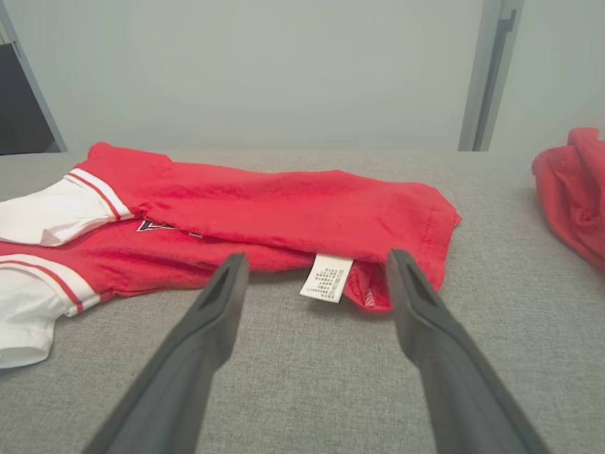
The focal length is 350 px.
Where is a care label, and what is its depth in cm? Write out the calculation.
Pixel: (327, 278)
Edge pixels: (318, 300), (333, 256)
Size in the image = √((333 − 318)² + (300 − 256)²) = 46 px
Physical size ≈ 3.0 cm
Depth = focal length × physical size ÷ size in the image = 350 × 3.0 ÷ 46 = 22.8 cm
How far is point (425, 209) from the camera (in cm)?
24.5
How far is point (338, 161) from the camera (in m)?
0.41
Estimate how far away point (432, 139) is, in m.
0.72
